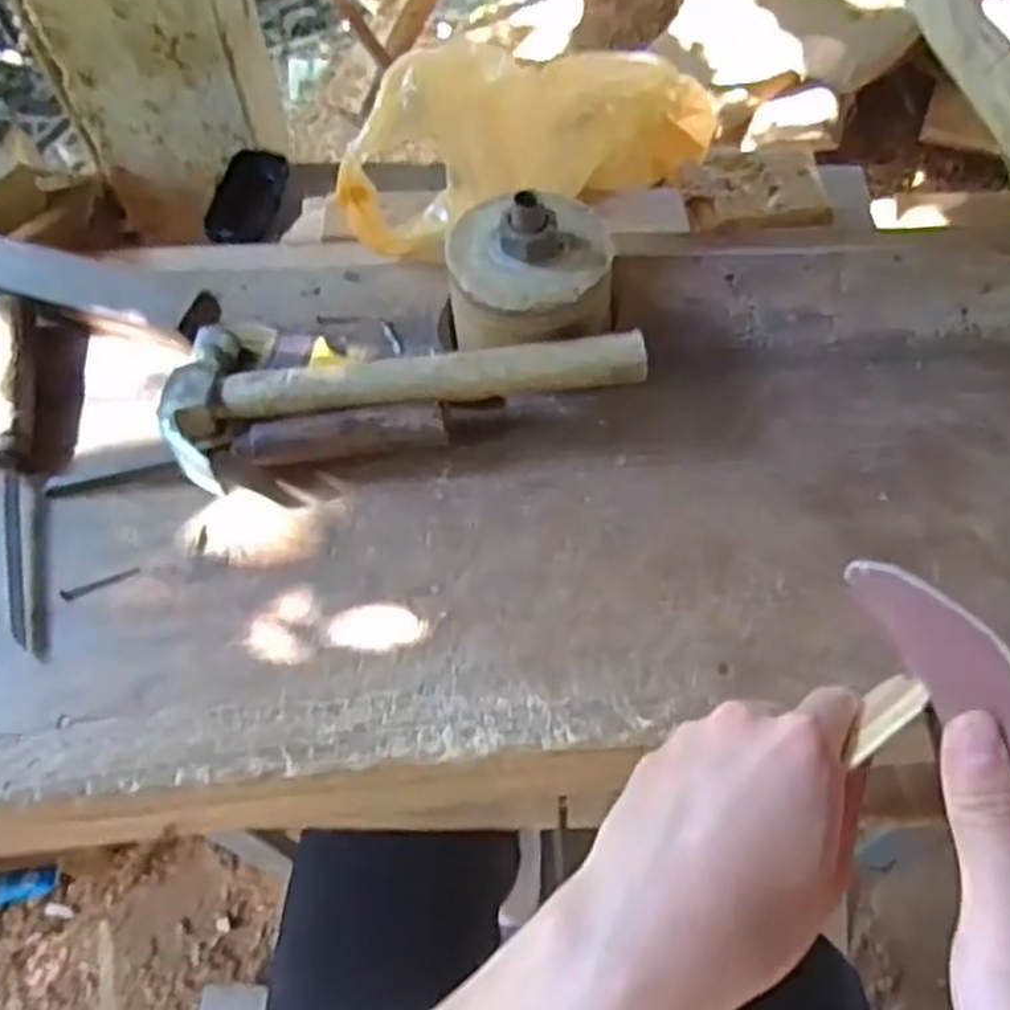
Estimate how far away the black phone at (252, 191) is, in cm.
77.4
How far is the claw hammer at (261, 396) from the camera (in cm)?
52.3
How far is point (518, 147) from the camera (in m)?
0.574
